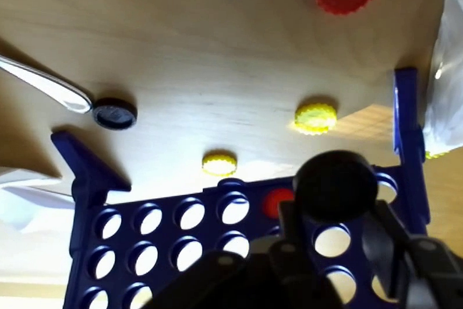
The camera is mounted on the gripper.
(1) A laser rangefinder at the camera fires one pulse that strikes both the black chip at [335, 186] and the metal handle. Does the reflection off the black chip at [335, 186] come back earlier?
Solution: yes
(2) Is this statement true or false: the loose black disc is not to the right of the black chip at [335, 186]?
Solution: true
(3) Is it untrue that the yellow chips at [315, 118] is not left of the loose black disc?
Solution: no
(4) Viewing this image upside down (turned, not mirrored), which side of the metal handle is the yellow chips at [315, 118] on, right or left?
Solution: left
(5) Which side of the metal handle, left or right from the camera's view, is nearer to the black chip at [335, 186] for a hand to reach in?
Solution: right
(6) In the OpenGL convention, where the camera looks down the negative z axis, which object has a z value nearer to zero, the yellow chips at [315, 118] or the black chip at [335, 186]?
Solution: the black chip
